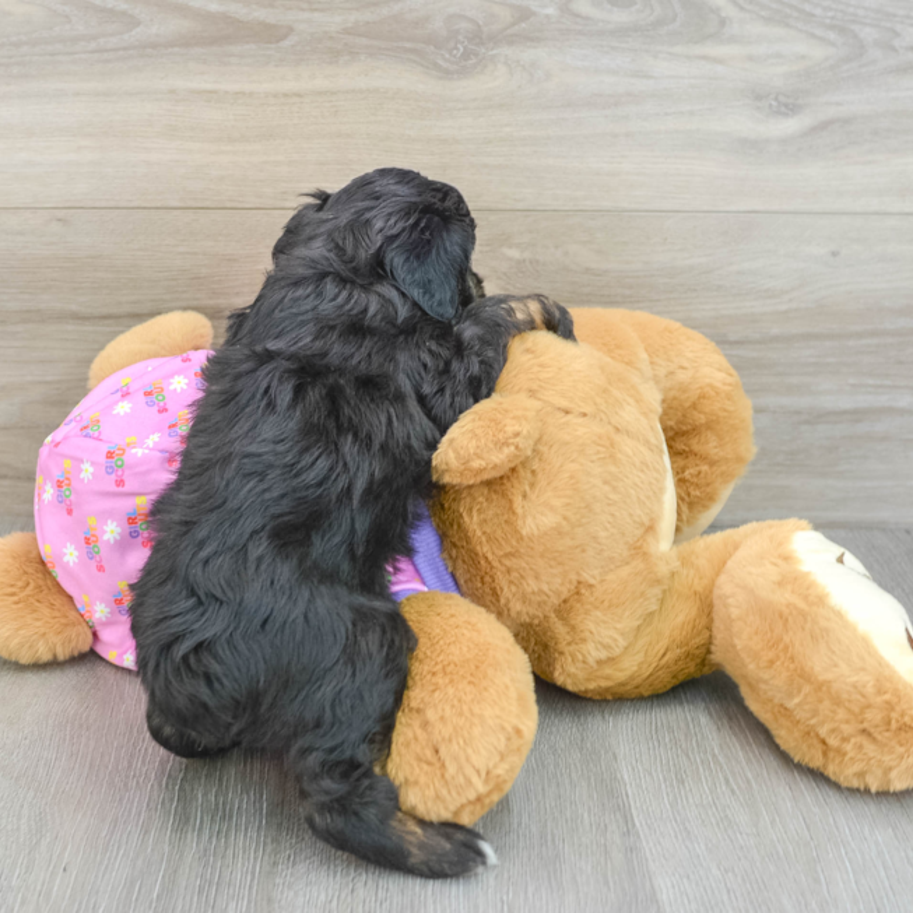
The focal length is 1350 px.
> Which is nearer to us in this shot, the spot at pixel (255, 157) or the spot at pixel (216, 456)? Tell me briefly.
The spot at pixel (216, 456).
> From the black puppy at (323, 505), how far is the tan teddy bear at (587, 575)? Tell me briefly.
0.139 metres or so.
> What's the camera's distance to the black puppy? Tell me briefly.
Looks like 0.601 metres.
> camera to the spot at pixel (562, 245) longer than camera to the tan teddy bear?
Yes
> Quick one: depth of the spot at pixel (236, 122)? Tell me briefly.
0.787 metres from the camera.
> Tell me how far it is between the spot at pixel (236, 122) and the spot at pixel (562, 245). Answer in a sentence.
It comes to 0.206 metres.
